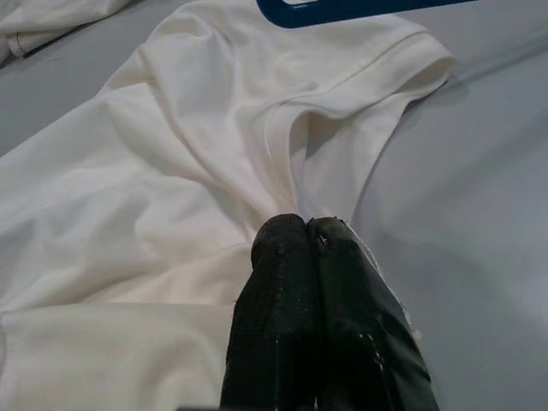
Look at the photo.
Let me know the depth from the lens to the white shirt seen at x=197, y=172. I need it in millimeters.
~155mm

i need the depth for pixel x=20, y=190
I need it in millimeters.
~194mm

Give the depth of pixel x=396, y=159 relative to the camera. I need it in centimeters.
~13.6cm

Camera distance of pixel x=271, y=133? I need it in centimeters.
~14.7cm

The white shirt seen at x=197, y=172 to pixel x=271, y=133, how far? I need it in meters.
~0.038m

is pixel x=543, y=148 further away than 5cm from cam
yes

